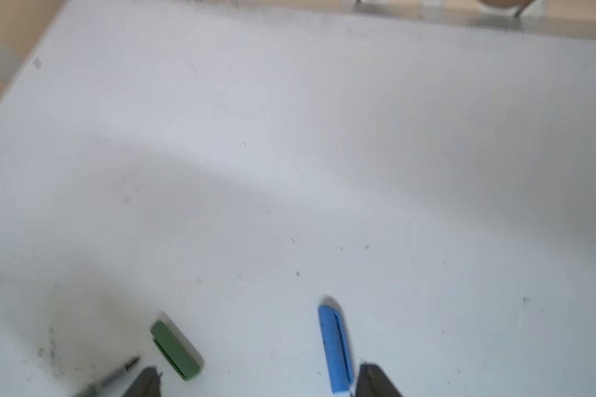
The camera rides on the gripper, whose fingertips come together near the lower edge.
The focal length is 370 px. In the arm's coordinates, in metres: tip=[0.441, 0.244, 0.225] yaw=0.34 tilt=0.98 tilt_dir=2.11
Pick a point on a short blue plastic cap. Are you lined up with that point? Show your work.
Short blue plastic cap: at (334, 347)
Where the gripper would land if lowered straight down: (338, 384)
Offset right in the image: about 0.000 m
Offset up in the image: about 0.022 m
Image right, in the arm's axes = (cos(yaw), sin(yaw)) = (cos(0.34), sin(0.34)) = (0.943, 0.333)
Image up, in the arm's axes = (-sin(yaw), cos(yaw)) = (-0.333, 0.943)
Move = offset right * image right + offset up * image up = 0.000 * (0.943, 0.333) + 0.022 * (-0.333, 0.943) = (-0.007, 0.021) m
Target = tip + move = (0.441, 0.244) + (-0.007, 0.021) = (0.434, 0.265) m
Length of the move = sqrt((-0.007)^2 + 0.021^2) = 0.022 m
Lined up (within 0.02 m)? 0.022 >= 0.02, so no
